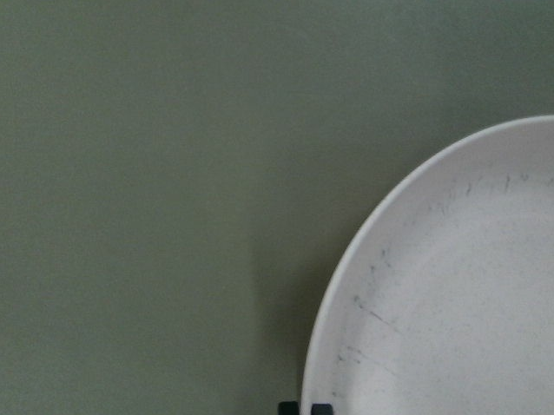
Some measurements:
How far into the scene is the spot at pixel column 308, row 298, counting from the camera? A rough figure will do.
17 cm
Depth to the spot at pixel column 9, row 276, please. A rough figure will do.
15 cm
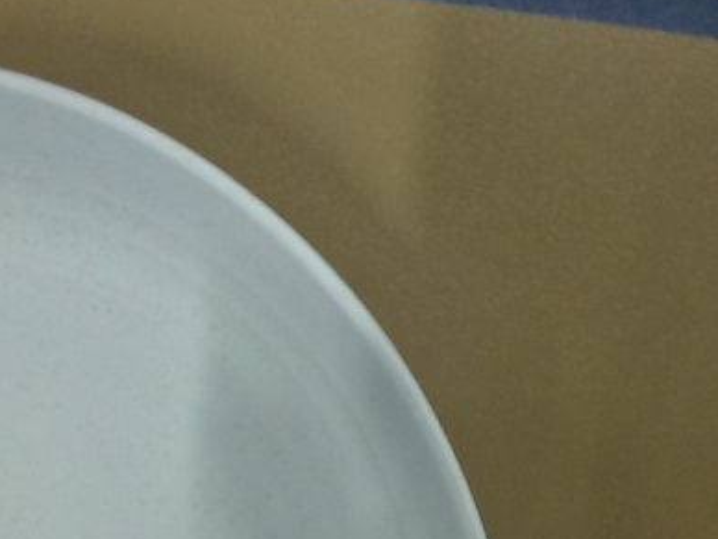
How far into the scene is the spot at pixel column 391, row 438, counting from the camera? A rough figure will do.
15 cm
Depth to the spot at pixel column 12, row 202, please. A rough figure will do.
16 cm
